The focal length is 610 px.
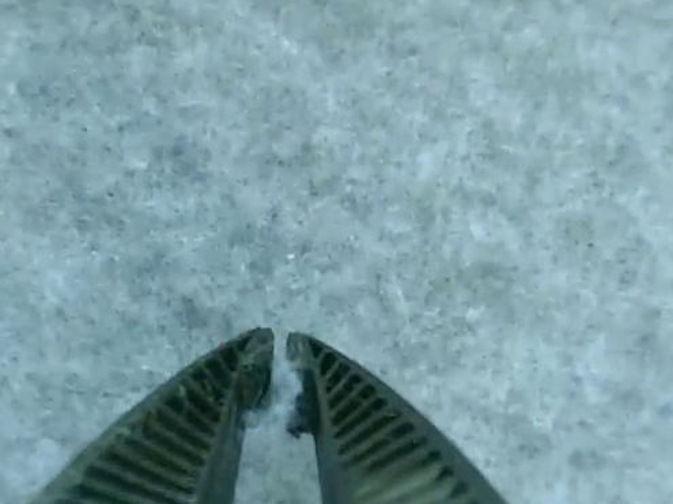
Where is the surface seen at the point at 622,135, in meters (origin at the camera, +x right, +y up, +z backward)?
(0.064, 0.026, -0.139)

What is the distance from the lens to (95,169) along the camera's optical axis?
0.143 metres

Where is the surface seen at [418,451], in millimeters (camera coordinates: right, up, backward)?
(12, -30, -94)

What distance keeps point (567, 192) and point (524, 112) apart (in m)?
0.021

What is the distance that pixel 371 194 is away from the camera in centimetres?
13.9

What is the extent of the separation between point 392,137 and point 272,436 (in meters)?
0.072

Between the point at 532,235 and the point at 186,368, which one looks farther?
the point at 532,235

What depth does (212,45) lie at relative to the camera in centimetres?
14.5

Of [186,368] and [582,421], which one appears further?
[582,421]

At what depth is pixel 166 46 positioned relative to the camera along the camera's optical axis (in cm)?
14.6

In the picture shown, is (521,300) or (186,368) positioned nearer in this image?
(186,368)

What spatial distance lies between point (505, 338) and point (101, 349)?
0.294 ft

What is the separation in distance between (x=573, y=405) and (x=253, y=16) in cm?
11.4

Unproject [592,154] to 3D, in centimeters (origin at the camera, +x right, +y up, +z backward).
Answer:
(5.7, 2.2, -13.9)

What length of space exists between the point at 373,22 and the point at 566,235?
6.6 centimetres

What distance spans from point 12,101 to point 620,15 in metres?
0.145

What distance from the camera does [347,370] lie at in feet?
0.375

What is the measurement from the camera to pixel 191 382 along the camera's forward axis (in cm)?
10.7

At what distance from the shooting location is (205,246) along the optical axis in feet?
0.458

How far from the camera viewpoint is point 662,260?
0.446 ft

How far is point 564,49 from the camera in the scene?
0.142 m
